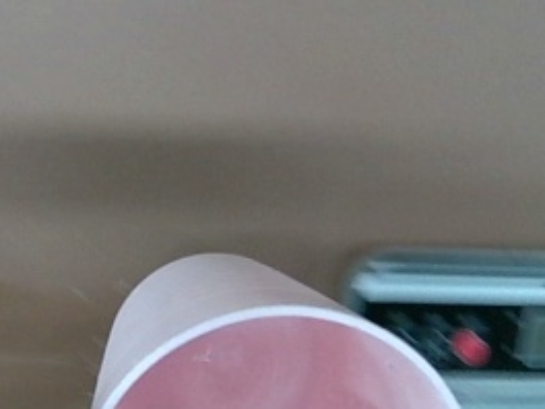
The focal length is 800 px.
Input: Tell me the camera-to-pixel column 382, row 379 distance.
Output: around 7.7 in
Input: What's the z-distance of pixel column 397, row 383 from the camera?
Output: around 7.3 in
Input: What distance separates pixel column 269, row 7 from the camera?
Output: around 11.7 in
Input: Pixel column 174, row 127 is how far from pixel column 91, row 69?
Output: around 1.5 in
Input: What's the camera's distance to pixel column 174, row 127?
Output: around 11.8 in
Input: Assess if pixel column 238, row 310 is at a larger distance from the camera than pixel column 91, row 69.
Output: no
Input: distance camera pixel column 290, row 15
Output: around 11.8 in
